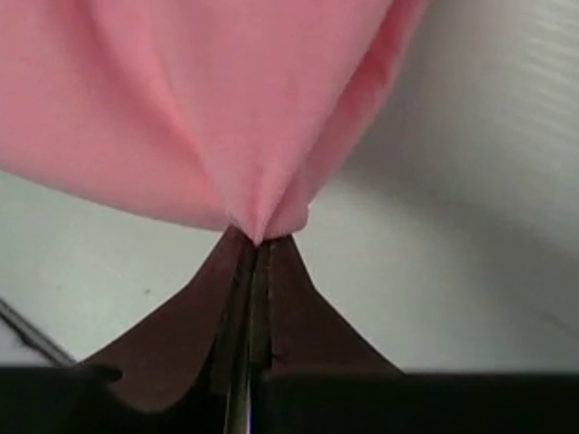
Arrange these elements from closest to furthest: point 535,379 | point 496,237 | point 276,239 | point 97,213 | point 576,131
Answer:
point 535,379, point 276,239, point 576,131, point 496,237, point 97,213

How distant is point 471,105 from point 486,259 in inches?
1.86

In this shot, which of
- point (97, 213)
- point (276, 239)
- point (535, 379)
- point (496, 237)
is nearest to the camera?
point (535, 379)

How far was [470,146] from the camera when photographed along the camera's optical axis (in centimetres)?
21.0

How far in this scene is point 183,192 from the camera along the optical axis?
0.17m

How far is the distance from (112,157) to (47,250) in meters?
0.19

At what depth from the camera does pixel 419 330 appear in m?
0.24

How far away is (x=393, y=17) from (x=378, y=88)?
19 millimetres

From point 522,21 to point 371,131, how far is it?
2.28 inches

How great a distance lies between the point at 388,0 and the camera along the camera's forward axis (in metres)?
0.17

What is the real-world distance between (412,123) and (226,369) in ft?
0.50

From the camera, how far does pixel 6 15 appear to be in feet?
0.63

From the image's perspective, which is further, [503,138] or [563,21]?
[503,138]

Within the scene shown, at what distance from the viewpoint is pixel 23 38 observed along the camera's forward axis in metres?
0.19

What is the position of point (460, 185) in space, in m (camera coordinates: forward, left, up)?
(0.217, -0.051, 0.010)

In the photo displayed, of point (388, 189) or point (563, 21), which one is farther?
point (388, 189)

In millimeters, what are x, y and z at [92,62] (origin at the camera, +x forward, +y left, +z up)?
(185, 51, 40)

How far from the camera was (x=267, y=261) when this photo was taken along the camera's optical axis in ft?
0.39

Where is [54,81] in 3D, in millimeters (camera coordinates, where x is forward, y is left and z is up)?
(185, 60, 35)

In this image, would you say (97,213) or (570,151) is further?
(97,213)

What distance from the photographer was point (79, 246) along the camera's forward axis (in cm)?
33.3

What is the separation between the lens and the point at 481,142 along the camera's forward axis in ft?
0.68

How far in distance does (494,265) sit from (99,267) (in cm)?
18.3
